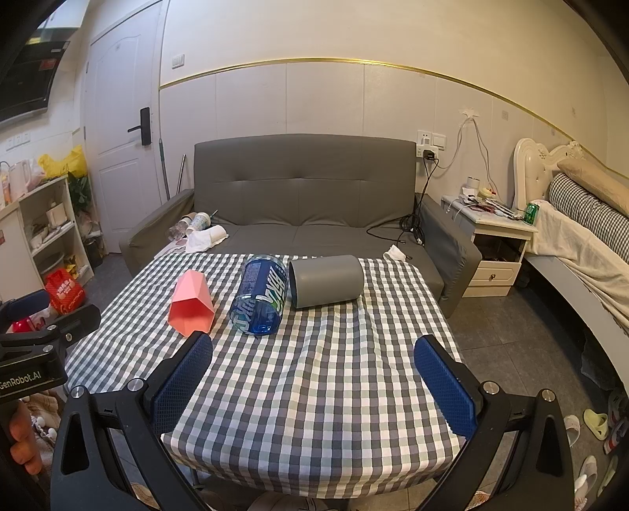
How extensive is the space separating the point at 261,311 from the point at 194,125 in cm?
132.5

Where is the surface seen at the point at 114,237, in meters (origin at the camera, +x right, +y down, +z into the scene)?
(-1.649, -0.220, 1.491)

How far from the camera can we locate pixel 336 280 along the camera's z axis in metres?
0.339

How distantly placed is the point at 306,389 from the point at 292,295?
0.512ft

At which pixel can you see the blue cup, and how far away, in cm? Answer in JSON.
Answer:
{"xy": [260, 300], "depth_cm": 27.6}

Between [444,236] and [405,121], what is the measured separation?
675mm

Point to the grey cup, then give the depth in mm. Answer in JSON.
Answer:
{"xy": [325, 280], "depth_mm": 335}

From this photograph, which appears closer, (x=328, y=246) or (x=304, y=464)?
(x=304, y=464)

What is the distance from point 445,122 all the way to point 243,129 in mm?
1098

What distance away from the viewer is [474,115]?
95.8 cm

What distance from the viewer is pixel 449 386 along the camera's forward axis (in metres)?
0.071

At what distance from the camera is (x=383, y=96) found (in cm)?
99.1

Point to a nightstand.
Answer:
[497,236]

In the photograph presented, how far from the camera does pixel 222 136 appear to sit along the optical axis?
1134mm

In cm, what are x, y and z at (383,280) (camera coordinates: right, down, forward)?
(12.5, 3.0, 42.6)

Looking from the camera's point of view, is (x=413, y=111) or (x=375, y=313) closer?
(x=375, y=313)

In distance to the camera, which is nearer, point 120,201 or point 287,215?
point 287,215

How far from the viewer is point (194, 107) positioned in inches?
40.89

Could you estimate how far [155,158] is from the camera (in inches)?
46.71

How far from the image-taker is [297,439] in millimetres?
186

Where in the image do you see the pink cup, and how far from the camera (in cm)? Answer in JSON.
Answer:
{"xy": [192, 303], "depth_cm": 28.0}
